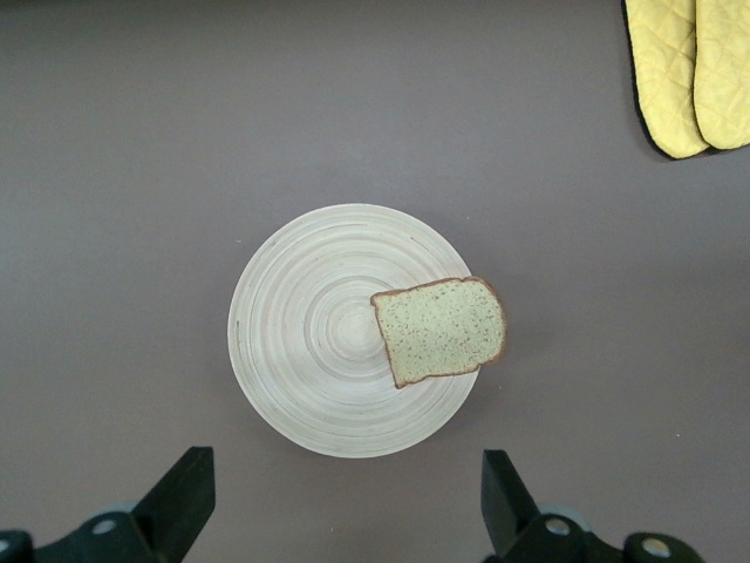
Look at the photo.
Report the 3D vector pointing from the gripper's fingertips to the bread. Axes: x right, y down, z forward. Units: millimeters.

(85, -13, 349)

